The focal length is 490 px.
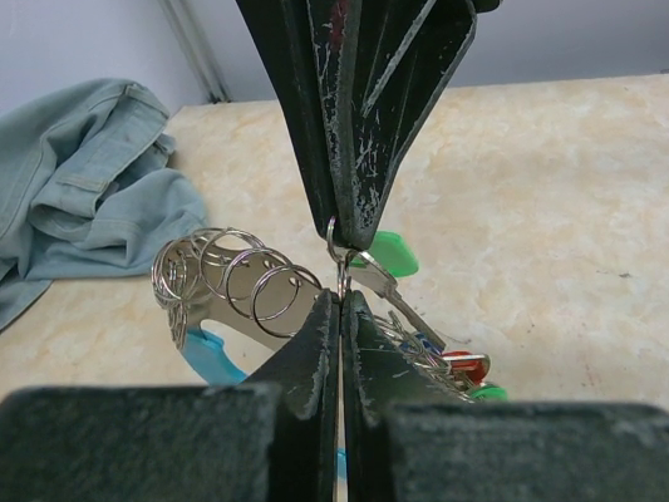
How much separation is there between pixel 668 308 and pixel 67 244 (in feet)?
1.792

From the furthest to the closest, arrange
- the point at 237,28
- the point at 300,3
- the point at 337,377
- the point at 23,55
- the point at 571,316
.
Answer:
the point at 237,28, the point at 23,55, the point at 571,316, the point at 300,3, the point at 337,377

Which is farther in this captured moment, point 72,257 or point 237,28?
point 237,28

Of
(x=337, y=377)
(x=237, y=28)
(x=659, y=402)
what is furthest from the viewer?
(x=237, y=28)

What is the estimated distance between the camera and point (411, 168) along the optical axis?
0.491m

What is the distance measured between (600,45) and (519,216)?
30.6cm

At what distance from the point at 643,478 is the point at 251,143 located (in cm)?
62.7

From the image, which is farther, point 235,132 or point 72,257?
point 235,132

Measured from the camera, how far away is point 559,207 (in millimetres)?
396

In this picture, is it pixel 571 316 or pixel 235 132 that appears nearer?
pixel 571 316

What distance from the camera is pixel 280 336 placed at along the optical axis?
15.5 centimetres

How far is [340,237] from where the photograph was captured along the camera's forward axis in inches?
5.39

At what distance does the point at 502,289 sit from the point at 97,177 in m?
0.410

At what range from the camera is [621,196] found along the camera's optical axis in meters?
0.386

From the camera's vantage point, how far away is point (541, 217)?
15.48 inches

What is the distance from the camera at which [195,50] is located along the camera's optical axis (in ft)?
2.510

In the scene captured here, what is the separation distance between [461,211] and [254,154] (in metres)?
0.288

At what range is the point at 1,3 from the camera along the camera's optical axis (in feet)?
1.742

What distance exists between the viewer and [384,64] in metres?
0.128

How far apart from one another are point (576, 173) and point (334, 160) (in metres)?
0.363

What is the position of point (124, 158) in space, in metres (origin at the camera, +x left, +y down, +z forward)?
(0.227, -0.100, 0.529)

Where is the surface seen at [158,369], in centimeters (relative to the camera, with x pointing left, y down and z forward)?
(13.9, 9.4, 39.2)

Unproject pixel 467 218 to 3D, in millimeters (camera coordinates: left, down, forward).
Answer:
(-114, -27, 416)
